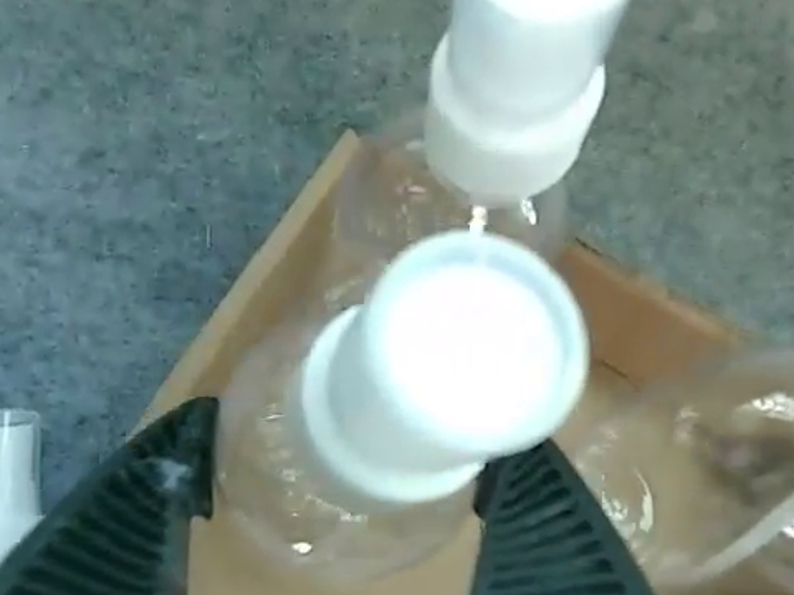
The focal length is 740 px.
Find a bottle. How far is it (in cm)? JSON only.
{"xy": [713, 471], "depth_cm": 12.7}
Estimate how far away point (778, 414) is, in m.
0.115
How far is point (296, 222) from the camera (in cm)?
17.8
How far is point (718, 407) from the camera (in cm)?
12.4
